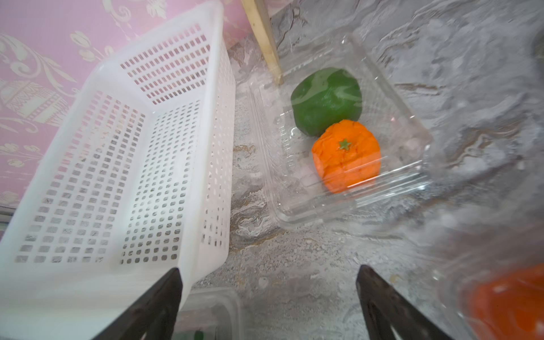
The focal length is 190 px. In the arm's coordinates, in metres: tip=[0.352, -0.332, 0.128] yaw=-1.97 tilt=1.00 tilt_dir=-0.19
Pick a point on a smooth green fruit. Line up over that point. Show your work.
Smooth green fruit: at (327, 100)
Where the gripper would land: (305, 276)
Offset right in the image ≈ 0.046 m
Offset up in the image ≈ 0.144 m
Image right, in the arm's axes = (cos(yaw), sin(yaw)) = (cos(-1.97), sin(-1.97)) = (-0.389, -0.921)
Image up, in the arm's axes = (-sin(yaw), cos(yaw)) = (0.921, -0.389)
Move = offset right * image right + offset up * image up = 0.046 * (-0.389, -0.921) + 0.144 * (0.921, -0.389) = (0.115, -0.098) m
Goal = tip + move = (0.352, -0.332) + (0.115, -0.098) = (0.467, -0.430) m
Length of the move = sqrt(0.115^2 + (-0.098)^2) = 0.151 m
Lined up before moving (within 0.02 m)? 0.151 >= 0.02, so no
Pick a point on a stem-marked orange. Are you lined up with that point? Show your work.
Stem-marked orange: at (345, 155)
Where the gripper would land: (305, 276)
Offset right in the image ≈ 0.052 m
Offset up in the image ≈ 0.087 m
Image right, in the arm's axes = (cos(yaw), sin(yaw)) = (cos(-1.97), sin(-1.97)) = (-0.389, -0.921)
Image up, in the arm's axes = (-sin(yaw), cos(yaw)) = (0.921, -0.389)
Move = offset right * image right + offset up * image up = 0.052 * (-0.389, -0.921) + 0.087 * (0.921, -0.389) = (0.060, -0.082) m
Goal = tip + move = (0.352, -0.332) + (0.060, -0.082) = (0.412, -0.414) m
Length of the move = sqrt(0.060^2 + (-0.082)^2) = 0.102 m
Lined up (within 0.02 m)? 0.102 >= 0.02, so no
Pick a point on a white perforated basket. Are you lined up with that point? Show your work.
White perforated basket: at (117, 147)
Where the gripper would land: (305, 276)
Offset right in the image ≈ -0.297 m
Offset up in the image ≈ 0.183 m
Image right, in the arm's axes = (cos(yaw), sin(yaw)) = (cos(-1.97), sin(-1.97)) = (-0.389, -0.921)
Image up, in the arm's axes = (-sin(yaw), cos(yaw)) = (0.921, -0.389)
Move = offset right * image right + offset up * image up = -0.297 * (-0.389, -0.921) + 0.183 * (0.921, -0.389) = (0.284, 0.202) m
Goal = tip + move = (0.352, -0.332) + (0.284, 0.202) = (0.636, -0.130) m
Length of the move = sqrt(0.284^2 + 0.202^2) = 0.349 m
Lined up (within 0.02 m)? 0.349 >= 0.02, so no
